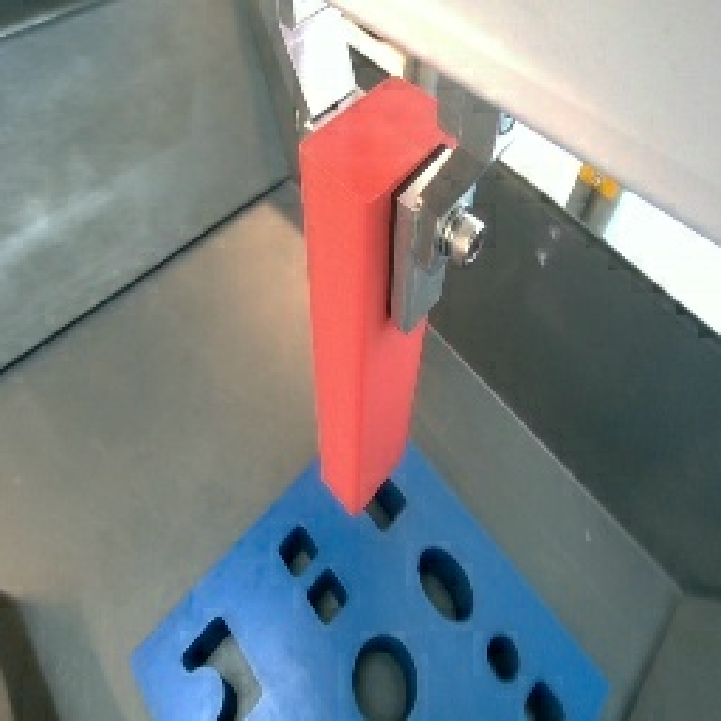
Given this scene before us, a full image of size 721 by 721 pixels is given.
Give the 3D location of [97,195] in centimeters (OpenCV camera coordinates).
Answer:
(-25.2, -12.2, 43.1)

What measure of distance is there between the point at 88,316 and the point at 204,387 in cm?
14.8

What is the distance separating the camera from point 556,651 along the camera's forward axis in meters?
0.302

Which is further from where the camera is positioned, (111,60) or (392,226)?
(111,60)

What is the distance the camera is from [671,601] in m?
0.371

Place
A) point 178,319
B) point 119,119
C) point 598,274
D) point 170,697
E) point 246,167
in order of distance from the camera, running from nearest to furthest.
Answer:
point 170,697, point 598,274, point 119,119, point 178,319, point 246,167

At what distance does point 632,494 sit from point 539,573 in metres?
0.097

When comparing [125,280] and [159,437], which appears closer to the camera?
[159,437]

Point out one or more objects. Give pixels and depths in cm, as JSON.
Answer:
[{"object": "bar", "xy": [361, 339], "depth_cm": 14.1}]

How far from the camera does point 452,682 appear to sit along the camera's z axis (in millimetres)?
290

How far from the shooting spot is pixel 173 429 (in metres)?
0.414

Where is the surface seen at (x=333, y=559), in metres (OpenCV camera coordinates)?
(-0.014, 0.109, 0.322)

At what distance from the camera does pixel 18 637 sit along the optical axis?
32.1 cm

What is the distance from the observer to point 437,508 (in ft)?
1.123

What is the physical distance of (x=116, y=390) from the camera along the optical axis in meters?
0.430

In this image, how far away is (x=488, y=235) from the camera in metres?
0.400

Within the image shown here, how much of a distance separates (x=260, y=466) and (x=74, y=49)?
12.35 inches

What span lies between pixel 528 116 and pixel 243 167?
0.510m
